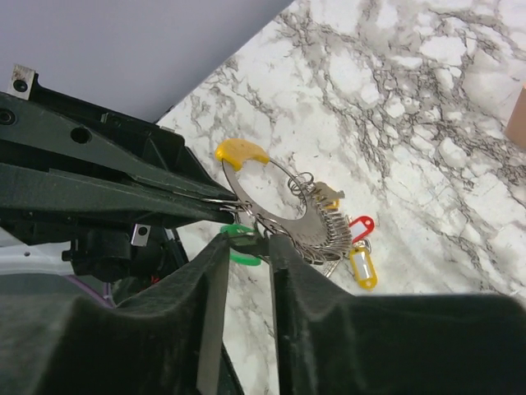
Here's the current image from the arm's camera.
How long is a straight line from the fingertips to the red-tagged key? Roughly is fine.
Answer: around 27 cm
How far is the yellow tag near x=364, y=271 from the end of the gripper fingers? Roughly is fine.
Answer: around 26 cm
